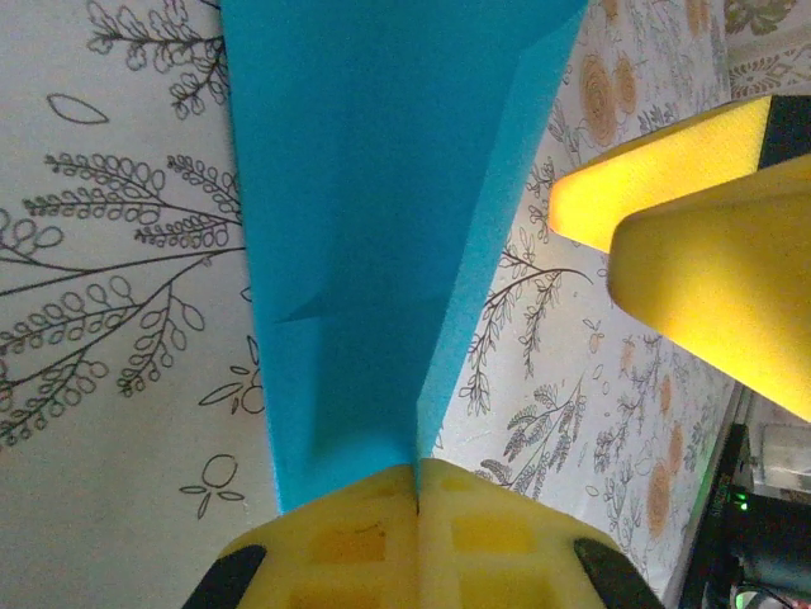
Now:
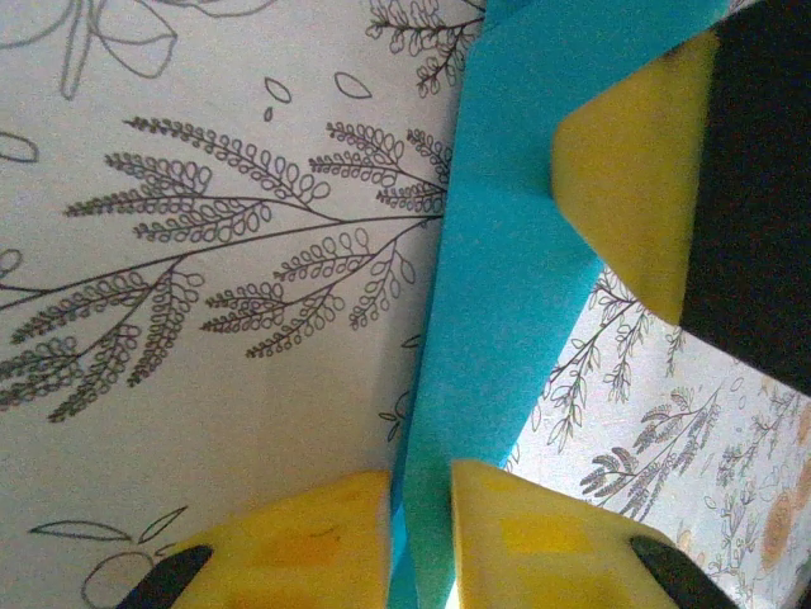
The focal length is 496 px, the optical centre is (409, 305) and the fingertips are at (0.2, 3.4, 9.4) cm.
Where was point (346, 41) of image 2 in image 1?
[60, 58]
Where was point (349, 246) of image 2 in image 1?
[103, 300]
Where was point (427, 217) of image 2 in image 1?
[210, 253]
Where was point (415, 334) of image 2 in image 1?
[215, 389]
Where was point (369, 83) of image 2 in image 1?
[102, 105]
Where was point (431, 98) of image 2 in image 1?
[194, 119]
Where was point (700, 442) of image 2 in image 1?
[571, 435]
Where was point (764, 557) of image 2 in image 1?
[651, 528]
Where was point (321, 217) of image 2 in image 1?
[53, 270]
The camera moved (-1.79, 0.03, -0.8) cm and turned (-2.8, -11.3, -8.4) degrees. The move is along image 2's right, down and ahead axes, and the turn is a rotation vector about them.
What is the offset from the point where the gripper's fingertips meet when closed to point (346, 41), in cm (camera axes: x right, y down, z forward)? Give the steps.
Same point in image 1: (60, 58)
Lens distortion: small
With the camera's turn undone = (60, 58) rotated by (2.8, 11.3, 8.4) degrees = (219, 16)
Disparity in x = 219 - 346 = -127 px
Pixels from centre = 219 - 409 = -190 px
Depth = (focal length × move right - pixels from centre × move ahead) / disparity = (496 × (-1.79) - (-190) × (-0.8)) / (-127) = (-887.84 - 152) / (-127) = -1039.84 / (-127) = 8.2 cm
Right of the camera = (x - centre x) × depth / focal length = (346 - 409) × 8.2 / 496 = -1.0 cm
Down from the camera = (y - centre y) × depth / focal length = (41 - 305) × 8.2 / 496 = -4.4 cm
Offset = (right, down, depth) - fingertips = (-1.0, -4.4, 8.2) - (0.2, 3.4, 9.4) = (-1.2, -7.8, -1.2) cm
Between the fingers? no
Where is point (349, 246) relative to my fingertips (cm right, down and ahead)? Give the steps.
Same point in image 1: (103, 300)
Lens distortion: small
With the camera's turn undone = (103, 300) rotated by (2.8, 11.3, 8.4) degrees = (229, 243)
Disparity in x = 229 - 349 = -120 px
Pixels from centre = 229 - 409 = -180 px
Depth = (focal length × move right - pixels from centre × move ahead) / disparity = (496 × (-1.79) - (-180) × (-0.8)) / (-120) = (-887.84 - 144) / (-120) = -1031.84 / (-120) = 8.6 cm
Right of the camera = (x - centre x) × depth / focal length = (349 - 409) × 8.6 / 496 = -1.0 cm
Down from the camera = (y - centre y) × depth / focal length = (246 - 305) × 8.6 / 496 = -1.0 cm
Offset = (right, down, depth) - fingertips = (-1.0, -1.0, 8.6) - (0.2, 3.4, 9.4) = (-1.2, -4.4, -0.8) cm
Between the fingers? no
